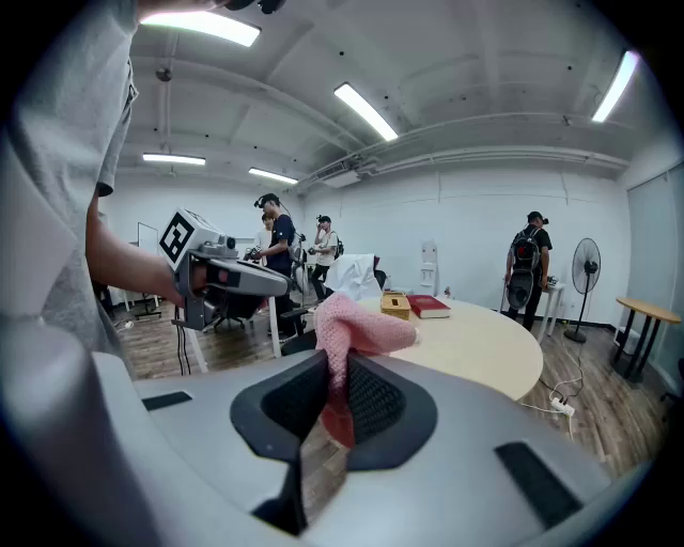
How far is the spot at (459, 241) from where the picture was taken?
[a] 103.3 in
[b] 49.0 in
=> a
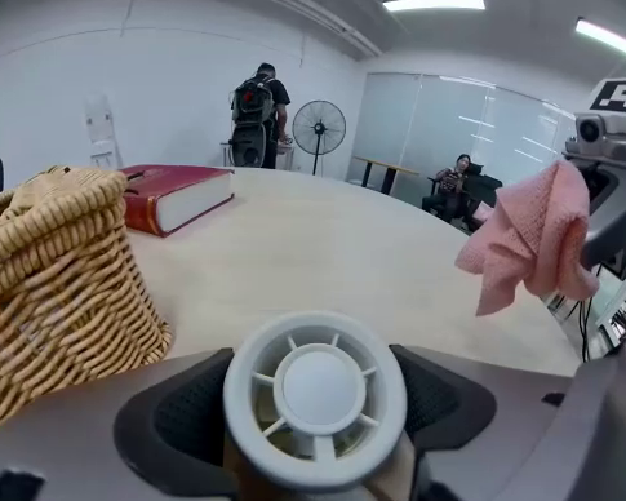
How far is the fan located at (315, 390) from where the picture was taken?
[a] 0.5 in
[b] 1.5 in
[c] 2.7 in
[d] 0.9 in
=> c
